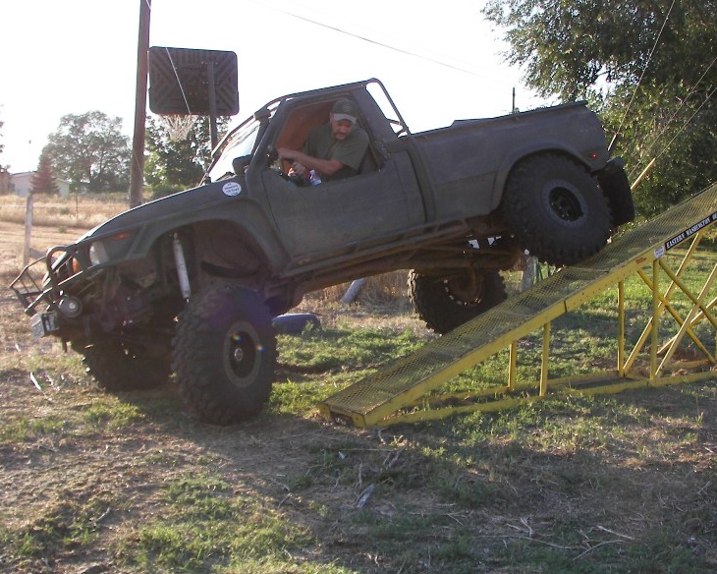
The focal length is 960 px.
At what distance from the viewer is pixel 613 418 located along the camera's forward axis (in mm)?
6538

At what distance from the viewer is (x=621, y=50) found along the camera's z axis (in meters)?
17.6

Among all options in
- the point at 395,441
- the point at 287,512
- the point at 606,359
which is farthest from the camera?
the point at 606,359

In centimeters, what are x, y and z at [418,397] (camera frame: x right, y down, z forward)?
(40, 74, 642)

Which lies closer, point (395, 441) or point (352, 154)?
point (395, 441)

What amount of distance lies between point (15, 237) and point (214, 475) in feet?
65.7

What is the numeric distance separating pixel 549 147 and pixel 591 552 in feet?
13.7

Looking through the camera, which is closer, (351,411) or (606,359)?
(351,411)

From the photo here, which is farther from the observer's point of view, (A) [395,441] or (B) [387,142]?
(B) [387,142]

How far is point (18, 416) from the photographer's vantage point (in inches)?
271

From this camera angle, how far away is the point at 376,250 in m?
7.26

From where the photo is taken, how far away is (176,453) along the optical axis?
595 cm

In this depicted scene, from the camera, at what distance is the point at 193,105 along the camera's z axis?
12.1 m

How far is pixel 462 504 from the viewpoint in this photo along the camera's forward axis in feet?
16.1

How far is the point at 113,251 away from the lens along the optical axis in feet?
20.8

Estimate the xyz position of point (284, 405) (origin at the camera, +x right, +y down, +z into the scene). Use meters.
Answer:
(-0.56, 0.89, 7.24)

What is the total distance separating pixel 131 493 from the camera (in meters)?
5.15

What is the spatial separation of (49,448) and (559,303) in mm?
3595

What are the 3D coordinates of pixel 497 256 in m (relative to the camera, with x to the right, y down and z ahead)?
(1.24, -0.28, 8.57)

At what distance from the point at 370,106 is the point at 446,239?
1.21m

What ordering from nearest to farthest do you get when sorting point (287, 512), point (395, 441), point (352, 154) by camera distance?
point (287, 512), point (395, 441), point (352, 154)

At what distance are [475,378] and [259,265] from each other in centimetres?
216

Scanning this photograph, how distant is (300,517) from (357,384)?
214cm
